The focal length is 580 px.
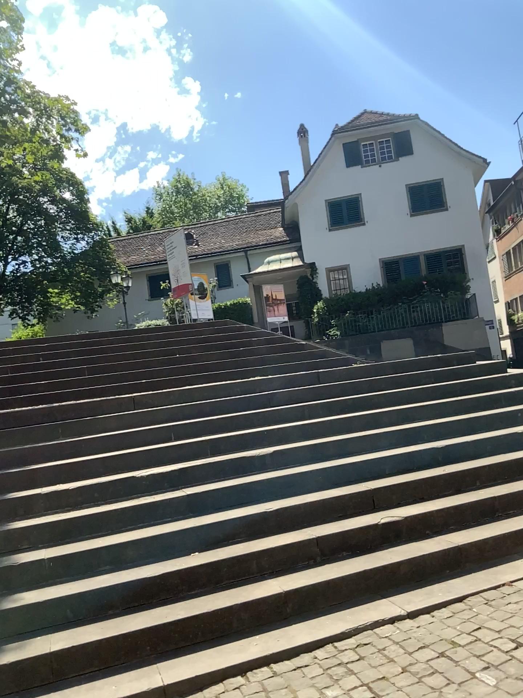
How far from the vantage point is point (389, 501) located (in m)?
4.17

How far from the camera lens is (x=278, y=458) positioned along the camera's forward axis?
4.80 metres

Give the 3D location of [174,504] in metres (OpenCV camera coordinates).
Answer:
(-0.62, 1.10, 4.08)

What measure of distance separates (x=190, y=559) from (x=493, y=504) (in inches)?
87.7

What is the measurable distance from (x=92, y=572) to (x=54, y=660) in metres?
0.63

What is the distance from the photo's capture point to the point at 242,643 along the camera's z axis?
9.53ft

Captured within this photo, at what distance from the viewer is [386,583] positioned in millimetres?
3365

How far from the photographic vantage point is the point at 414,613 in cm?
303

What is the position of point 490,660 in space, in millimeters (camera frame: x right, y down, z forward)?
(989, 1357, 2521)

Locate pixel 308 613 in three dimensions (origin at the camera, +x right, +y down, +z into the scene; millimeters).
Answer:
(245, 1440, 3141)

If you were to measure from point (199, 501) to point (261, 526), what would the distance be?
0.52 m

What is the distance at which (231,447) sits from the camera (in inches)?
195

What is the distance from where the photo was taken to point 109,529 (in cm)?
379

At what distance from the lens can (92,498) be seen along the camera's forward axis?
4.13 m

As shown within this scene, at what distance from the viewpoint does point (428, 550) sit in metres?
3.66
